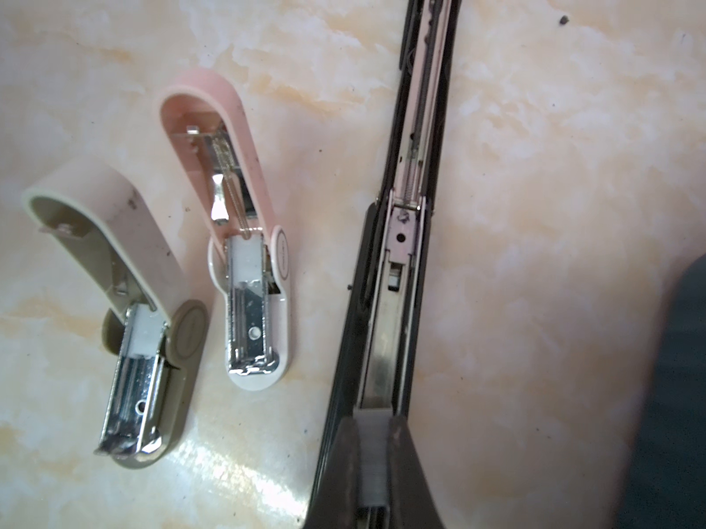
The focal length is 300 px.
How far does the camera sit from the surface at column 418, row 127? 13.0 centimetres
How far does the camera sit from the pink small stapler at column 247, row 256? 12.6 centimetres
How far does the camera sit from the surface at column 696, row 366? 11.1 centimetres
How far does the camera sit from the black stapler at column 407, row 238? 12.0 centimetres
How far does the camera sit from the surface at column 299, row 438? 13.3 centimetres
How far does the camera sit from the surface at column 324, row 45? 16.9 centimetres
